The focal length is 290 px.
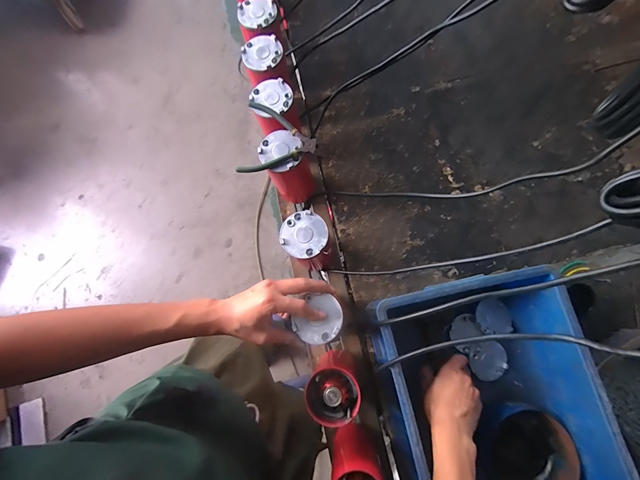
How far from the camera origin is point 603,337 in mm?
585

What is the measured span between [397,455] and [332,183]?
0.545 meters

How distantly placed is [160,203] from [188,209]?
154mm

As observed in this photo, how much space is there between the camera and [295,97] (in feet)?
2.305

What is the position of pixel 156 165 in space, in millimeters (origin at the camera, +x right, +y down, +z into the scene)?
(-902, -408, 1582)

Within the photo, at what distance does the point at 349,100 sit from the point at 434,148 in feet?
0.780

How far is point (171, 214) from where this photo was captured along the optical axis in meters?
1.512

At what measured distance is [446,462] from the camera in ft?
1.198

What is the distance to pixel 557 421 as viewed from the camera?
491 mm

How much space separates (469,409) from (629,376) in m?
0.398

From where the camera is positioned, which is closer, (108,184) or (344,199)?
(344,199)

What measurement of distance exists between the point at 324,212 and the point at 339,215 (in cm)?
3.5

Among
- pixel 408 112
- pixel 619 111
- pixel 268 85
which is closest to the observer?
pixel 619 111

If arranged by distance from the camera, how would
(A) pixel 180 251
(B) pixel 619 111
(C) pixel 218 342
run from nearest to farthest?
(B) pixel 619 111 < (C) pixel 218 342 < (A) pixel 180 251

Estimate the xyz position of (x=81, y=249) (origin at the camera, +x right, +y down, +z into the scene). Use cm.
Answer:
(-124.5, 5.0, 149.9)

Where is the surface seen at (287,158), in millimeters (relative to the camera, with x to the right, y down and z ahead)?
(-53, -135, 476)

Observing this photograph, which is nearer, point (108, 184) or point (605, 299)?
point (605, 299)

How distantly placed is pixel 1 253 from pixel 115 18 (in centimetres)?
155.8

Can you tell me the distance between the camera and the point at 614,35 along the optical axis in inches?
29.81

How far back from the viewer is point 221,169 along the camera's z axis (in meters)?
1.527

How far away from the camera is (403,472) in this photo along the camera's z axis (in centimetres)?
50.0

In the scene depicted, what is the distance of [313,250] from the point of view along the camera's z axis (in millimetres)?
446

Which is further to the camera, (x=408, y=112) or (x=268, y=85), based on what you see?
(x=408, y=112)
